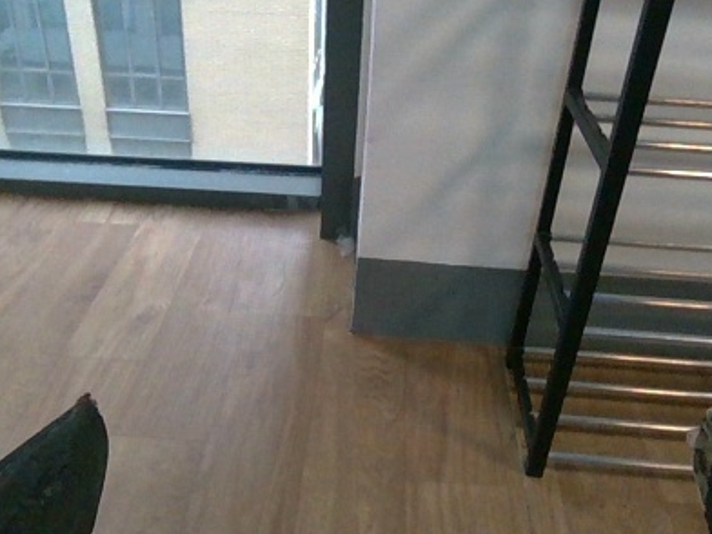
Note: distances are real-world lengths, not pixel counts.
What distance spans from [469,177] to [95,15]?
0.74 m

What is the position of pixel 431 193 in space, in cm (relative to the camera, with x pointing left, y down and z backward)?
(-8.1, -8.0, -79.4)

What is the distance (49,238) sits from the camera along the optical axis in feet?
3.75

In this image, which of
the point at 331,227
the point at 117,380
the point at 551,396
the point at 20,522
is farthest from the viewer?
the point at 331,227

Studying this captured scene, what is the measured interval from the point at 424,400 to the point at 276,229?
466mm

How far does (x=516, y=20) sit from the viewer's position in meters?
0.69

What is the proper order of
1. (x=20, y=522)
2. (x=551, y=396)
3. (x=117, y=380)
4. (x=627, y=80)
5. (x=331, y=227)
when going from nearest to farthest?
(x=20, y=522)
(x=627, y=80)
(x=551, y=396)
(x=117, y=380)
(x=331, y=227)

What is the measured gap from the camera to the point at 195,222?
120.8 cm

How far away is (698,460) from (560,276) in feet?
1.94

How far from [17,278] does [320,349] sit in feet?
1.56

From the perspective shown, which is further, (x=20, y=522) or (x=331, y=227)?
(x=331, y=227)

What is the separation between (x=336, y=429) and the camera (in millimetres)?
791

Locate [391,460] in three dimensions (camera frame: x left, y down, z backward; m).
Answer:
(-0.036, 0.201, -0.753)

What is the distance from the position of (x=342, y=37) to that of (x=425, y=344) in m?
0.42

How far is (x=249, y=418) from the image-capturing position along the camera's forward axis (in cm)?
80.1

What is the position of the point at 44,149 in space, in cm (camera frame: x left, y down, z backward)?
(56.4, -21.2, -129.2)

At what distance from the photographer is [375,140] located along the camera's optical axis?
775mm

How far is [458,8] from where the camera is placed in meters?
0.70

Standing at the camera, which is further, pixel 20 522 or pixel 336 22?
pixel 336 22

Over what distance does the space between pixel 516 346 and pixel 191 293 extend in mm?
456

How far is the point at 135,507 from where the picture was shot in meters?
0.69

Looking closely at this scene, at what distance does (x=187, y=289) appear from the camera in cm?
102.9

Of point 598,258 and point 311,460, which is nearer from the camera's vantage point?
point 598,258
